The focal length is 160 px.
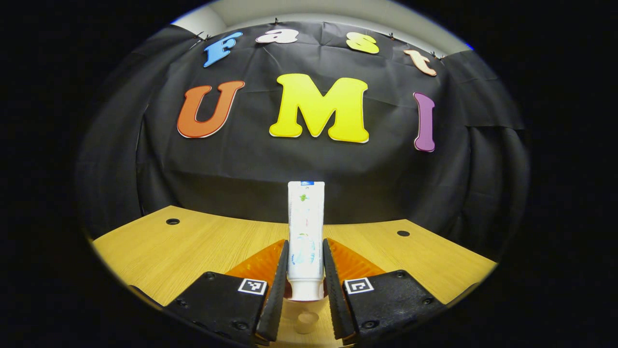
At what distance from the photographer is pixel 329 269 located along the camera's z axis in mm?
86

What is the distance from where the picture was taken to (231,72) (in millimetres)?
454

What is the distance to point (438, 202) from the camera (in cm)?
50.7

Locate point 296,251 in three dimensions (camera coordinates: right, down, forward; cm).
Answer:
(-0.8, 6.7, 11.2)

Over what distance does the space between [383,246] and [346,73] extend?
0.717 metres

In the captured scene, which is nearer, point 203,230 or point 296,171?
point 203,230

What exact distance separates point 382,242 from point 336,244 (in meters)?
0.360

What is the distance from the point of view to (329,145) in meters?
0.506

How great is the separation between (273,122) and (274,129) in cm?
3.2

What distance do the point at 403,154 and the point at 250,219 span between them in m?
0.648

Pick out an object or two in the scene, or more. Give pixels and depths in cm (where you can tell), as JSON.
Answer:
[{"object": "cup", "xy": [307, 321]}, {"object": "toothpaste", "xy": [305, 227], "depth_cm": 12.5}]

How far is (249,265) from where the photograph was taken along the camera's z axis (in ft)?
0.286

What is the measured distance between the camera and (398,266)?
0.850 ft

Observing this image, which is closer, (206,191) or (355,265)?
(355,265)

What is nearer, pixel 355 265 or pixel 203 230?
pixel 355 265

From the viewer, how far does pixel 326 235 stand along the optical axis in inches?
17.13

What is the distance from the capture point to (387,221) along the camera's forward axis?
0.561 metres

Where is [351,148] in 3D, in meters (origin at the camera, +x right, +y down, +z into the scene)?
(0.152, -0.117, 0.509)
